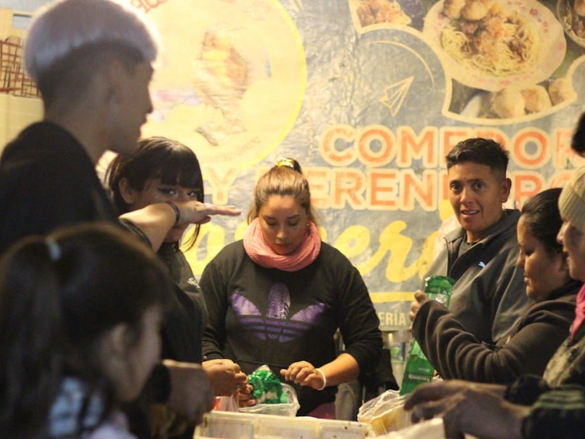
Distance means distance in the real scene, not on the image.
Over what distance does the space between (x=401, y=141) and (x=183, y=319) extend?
9.90 ft

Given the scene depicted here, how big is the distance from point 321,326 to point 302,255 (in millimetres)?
308

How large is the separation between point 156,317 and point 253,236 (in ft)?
7.65

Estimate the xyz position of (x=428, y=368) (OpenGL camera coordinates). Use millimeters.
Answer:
(429, -471, -2771)

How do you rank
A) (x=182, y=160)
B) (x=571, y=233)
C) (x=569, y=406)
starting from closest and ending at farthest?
1. (x=569, y=406)
2. (x=571, y=233)
3. (x=182, y=160)

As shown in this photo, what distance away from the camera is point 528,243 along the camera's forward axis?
2.49 metres

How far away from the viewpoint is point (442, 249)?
12.2 feet

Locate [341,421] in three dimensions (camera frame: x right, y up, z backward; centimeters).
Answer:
(16, -66, -286)

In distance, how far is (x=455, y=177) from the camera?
3.55 meters

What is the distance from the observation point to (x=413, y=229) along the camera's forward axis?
16.2 ft

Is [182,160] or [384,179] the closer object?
[182,160]

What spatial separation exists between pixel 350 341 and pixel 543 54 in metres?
2.17

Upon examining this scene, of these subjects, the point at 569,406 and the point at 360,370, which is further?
the point at 360,370

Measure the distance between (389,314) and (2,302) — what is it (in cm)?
367

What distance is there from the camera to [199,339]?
2294mm

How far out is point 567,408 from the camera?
1527 mm

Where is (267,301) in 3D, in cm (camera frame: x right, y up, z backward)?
(-10, -34, -366)

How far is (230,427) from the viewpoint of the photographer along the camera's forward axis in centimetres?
286

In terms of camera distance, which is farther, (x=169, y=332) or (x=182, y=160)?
(x=182, y=160)

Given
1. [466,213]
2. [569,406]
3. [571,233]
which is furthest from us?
[466,213]

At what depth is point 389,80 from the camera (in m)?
4.95

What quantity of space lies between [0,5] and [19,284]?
409 centimetres

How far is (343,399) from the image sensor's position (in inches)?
155
